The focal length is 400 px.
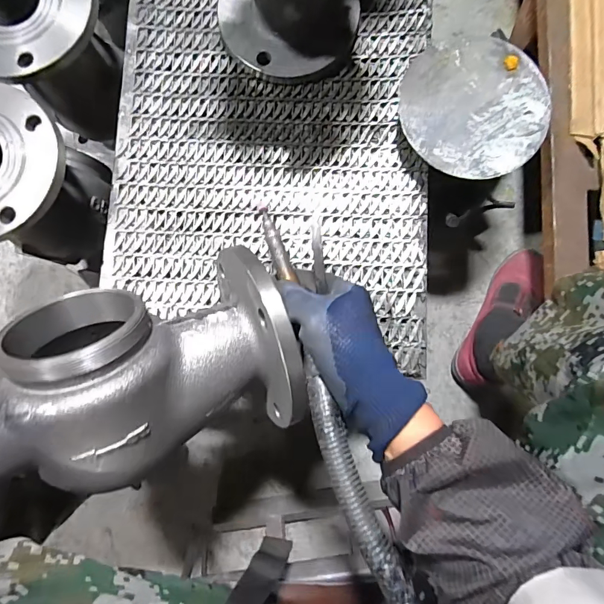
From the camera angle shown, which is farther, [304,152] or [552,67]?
[552,67]

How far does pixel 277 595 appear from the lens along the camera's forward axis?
15.92 inches

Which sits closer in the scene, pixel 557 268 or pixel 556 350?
pixel 556 350

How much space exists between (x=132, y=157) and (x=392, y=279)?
0.35 m

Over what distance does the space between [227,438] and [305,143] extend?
471mm

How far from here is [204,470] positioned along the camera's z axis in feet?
2.11

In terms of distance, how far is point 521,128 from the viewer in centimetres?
44.0

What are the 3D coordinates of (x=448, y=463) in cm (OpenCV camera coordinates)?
(8.7, 9.6, 23.5)

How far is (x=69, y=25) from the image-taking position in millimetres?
427

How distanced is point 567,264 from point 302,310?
0.43 m

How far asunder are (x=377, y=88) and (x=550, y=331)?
35.6 centimetres

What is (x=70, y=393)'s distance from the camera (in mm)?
263

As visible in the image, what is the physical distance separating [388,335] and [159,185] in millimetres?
336

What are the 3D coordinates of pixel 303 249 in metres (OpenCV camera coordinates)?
(0.002, -0.063, 0.477)

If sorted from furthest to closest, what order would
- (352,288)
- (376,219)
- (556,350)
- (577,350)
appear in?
(376,219) > (556,350) > (577,350) > (352,288)

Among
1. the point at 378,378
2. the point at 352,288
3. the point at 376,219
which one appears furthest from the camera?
the point at 376,219

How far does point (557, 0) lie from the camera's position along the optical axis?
55.0 centimetres

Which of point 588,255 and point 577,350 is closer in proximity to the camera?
point 577,350

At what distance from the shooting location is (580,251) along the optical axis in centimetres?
53.1

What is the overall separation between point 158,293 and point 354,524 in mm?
340

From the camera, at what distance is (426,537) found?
245 mm

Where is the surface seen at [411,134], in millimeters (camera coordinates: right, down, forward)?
(121, -186, 439)

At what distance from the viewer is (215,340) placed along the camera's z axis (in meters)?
0.33
